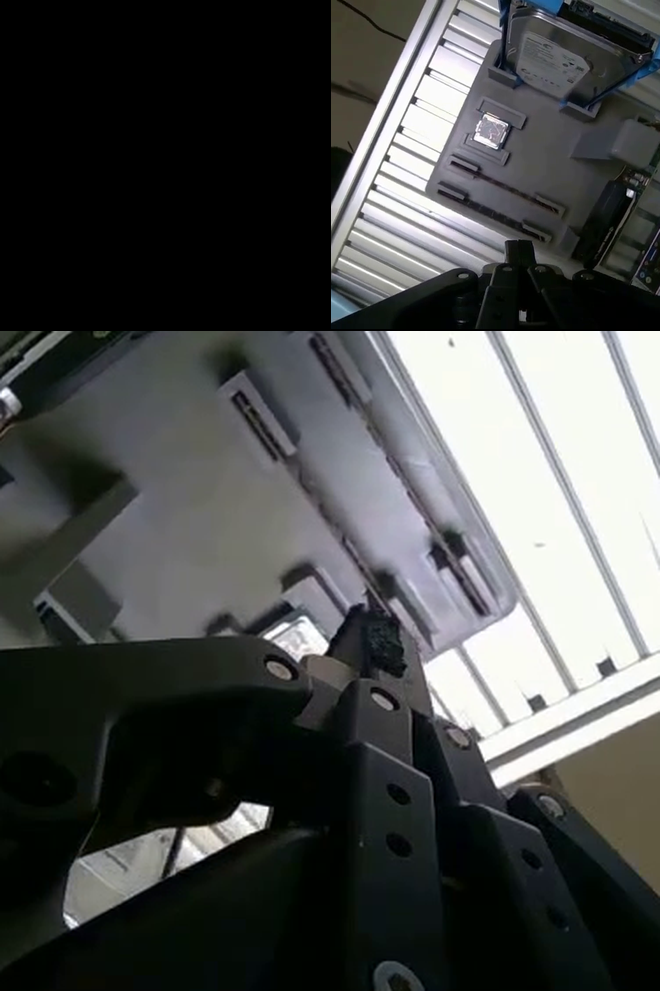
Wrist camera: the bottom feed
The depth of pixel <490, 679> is 0.360 meters.
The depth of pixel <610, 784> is 1.360 meters.
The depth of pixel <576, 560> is 0.328 meters.
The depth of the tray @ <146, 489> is 0.306 meters.
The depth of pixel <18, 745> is 0.072 meters.
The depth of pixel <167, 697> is 0.092 meters.
